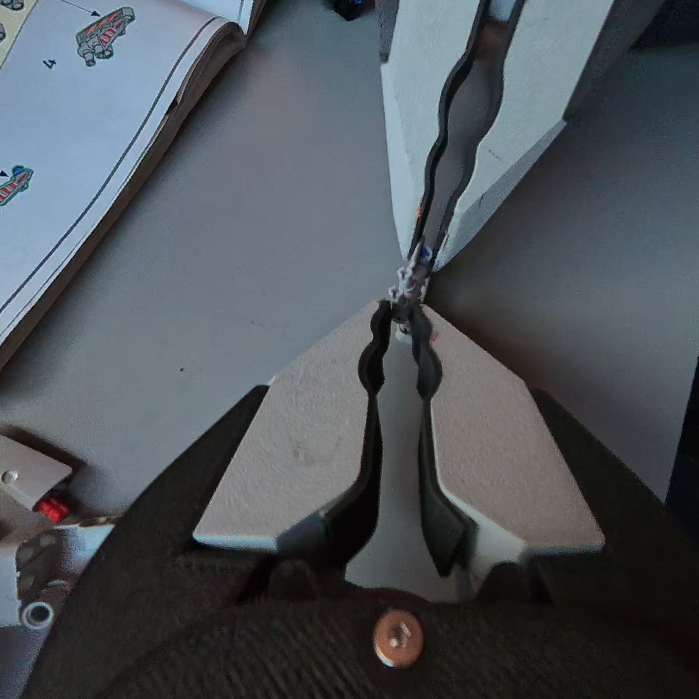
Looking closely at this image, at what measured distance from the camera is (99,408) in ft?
0.513

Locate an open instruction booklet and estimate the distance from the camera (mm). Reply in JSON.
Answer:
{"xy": [42, 122], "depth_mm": 184}

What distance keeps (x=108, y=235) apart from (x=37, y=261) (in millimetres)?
25

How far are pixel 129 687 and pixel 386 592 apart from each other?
10.2cm

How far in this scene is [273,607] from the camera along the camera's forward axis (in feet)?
0.179

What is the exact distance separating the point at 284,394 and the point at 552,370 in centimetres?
11.6

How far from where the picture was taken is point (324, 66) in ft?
0.681

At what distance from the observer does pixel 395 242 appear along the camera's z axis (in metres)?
0.177

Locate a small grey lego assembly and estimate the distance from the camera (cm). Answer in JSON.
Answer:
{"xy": [408, 282], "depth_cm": 14.3}

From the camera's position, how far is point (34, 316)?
0.165 m

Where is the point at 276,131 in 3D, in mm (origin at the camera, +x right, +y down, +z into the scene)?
(-31, -99, 195)

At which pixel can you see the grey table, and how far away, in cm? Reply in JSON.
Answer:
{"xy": [256, 228], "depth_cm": 17.9}

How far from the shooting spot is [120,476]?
149 mm

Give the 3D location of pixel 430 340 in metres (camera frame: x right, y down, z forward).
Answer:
(0.023, -0.002, 0.111)

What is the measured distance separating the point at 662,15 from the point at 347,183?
0.644 ft

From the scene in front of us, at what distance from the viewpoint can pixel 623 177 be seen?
0.620ft

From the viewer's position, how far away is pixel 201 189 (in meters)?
0.185
